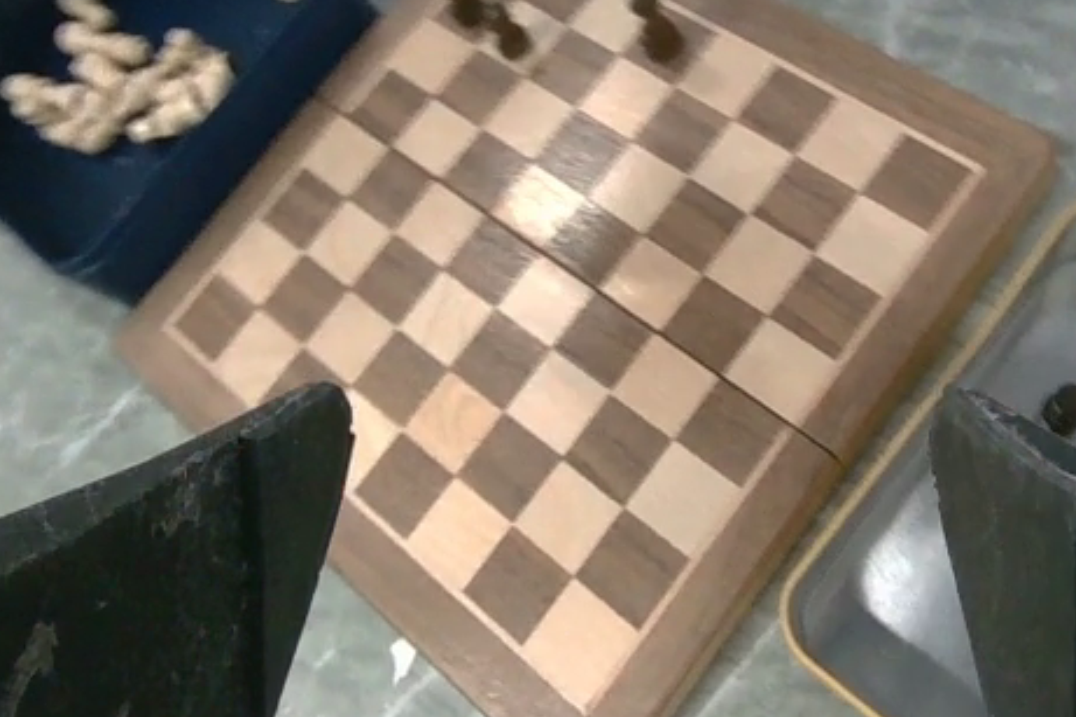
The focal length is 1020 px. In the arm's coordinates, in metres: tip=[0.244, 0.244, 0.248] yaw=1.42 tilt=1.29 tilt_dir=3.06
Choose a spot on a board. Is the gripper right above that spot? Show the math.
Board: at (619, 265)
Spot straight below the gripper: (801, 584)
Error right in the image ≈ -0.068 m
Error up in the image ≈ 0.125 m
Image right, in the arm's axes = (cos(yaw), sin(yaw)) = (cos(1.42), sin(1.42)) = (0.150, 0.989)
Image up, in the arm's axes = (-sin(yaw), cos(yaw)) = (-0.989, 0.150)
Move = error right × image right + error up × image up = -0.068 × (0.150, 0.989) + 0.125 × (-0.989, 0.150) = (-0.134, -0.049) m
New position = tip + move = (0.244, 0.244) + (-0.134, -0.049) = (0.110, 0.195) m
Distance to move = √((-0.134)² + (-0.049)²) = 0.143 m
Lined up (within 0.02 m)? 0.143 ≥ 0.02, so no
